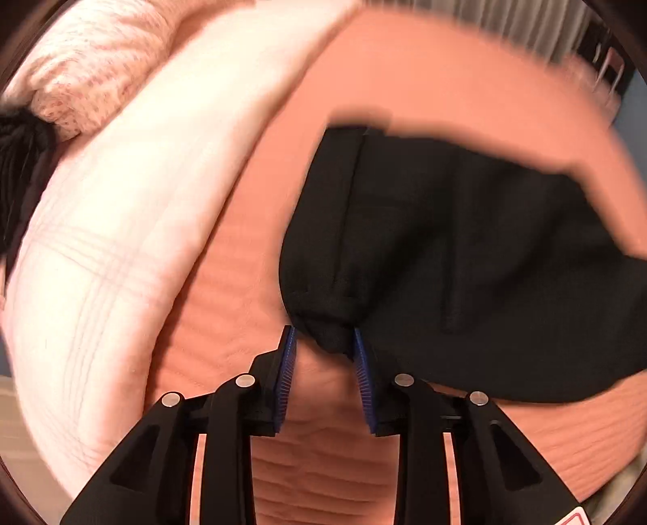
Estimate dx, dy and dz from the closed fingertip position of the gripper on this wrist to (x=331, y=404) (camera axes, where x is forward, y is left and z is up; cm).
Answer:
(3.3, -0.3, -5.9)

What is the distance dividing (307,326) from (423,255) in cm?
10.3

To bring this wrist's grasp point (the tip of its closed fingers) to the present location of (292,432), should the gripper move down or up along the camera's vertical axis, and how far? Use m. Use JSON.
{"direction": "down", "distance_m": 0.081}

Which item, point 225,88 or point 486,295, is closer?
point 486,295

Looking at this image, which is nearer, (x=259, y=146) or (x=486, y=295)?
(x=486, y=295)

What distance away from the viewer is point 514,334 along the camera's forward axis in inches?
6.46

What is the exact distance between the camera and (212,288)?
0.19 m

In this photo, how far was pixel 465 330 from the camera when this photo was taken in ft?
0.55

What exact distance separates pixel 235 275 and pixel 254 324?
0.04 meters

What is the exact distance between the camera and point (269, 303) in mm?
190

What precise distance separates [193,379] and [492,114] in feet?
1.77

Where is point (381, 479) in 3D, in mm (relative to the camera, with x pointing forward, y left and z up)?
(140, -41, -157)

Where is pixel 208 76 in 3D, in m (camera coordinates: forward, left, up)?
(0.249, 0.176, 0.293)

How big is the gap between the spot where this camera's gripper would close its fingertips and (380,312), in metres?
0.06

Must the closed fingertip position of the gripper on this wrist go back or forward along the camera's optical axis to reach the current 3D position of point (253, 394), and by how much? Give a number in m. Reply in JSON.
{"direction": "back", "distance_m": 0.054}

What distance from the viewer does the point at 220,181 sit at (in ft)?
0.64

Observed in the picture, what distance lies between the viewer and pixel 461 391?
0.509 feet

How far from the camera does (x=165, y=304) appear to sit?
170 mm

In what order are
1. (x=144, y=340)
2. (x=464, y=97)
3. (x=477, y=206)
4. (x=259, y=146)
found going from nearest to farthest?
(x=144, y=340)
(x=477, y=206)
(x=259, y=146)
(x=464, y=97)

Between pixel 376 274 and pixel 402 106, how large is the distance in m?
0.27

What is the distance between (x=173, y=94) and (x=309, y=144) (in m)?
0.24

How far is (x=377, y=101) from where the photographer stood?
28.2 centimetres

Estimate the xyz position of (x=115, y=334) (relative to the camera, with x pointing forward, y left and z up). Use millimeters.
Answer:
(136, 162, -46)

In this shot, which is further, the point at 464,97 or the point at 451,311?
the point at 464,97

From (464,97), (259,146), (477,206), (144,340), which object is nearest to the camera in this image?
(144,340)

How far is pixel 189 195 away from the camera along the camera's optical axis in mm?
183

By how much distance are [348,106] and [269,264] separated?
238 millimetres
